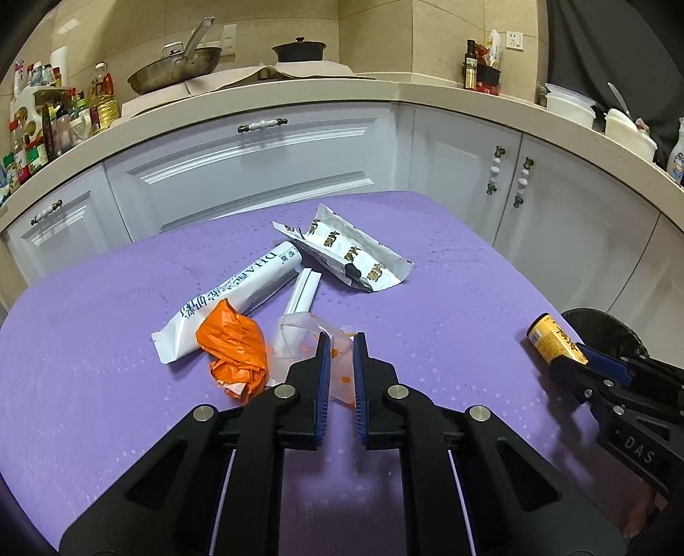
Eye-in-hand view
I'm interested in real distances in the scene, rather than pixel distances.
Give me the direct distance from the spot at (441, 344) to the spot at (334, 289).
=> 9.3 cm.
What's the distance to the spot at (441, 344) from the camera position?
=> 16.8 cm.
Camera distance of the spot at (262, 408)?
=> 7.0 cm.
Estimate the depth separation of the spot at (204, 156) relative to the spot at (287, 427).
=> 44.3 cm.
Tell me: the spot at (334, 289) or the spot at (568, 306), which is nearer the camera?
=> The spot at (334, 289).
